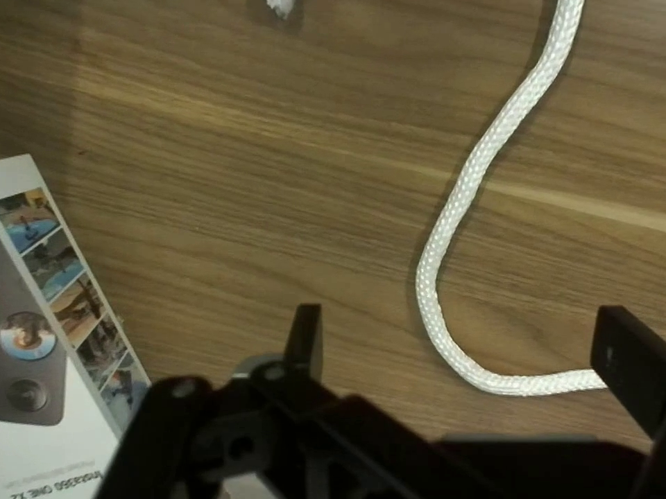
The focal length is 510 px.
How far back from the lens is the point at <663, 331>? The point at <663, 331> is at a depth of 0.337 m.
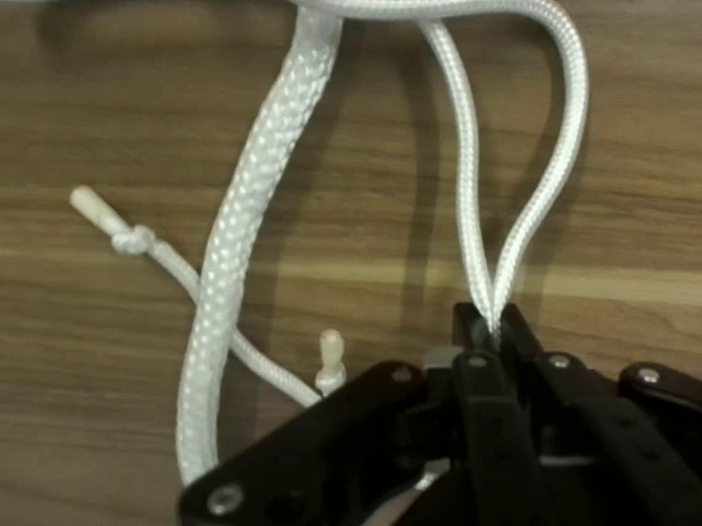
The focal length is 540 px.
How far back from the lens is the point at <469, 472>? The point at <469, 472> is at a depth of 0.083 m.
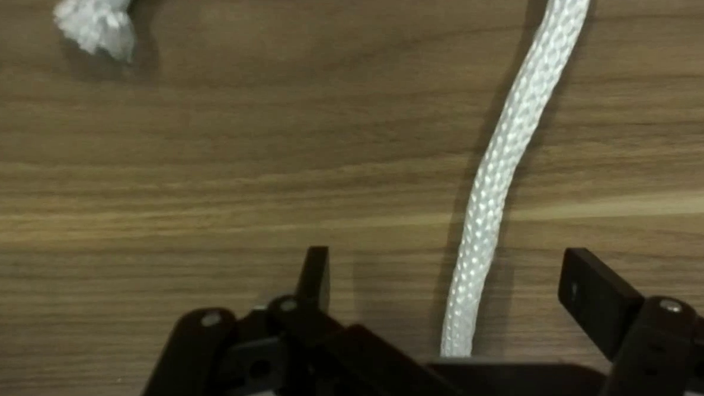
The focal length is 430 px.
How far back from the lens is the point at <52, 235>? The point at <52, 235> is at a depth of 0.184 m.
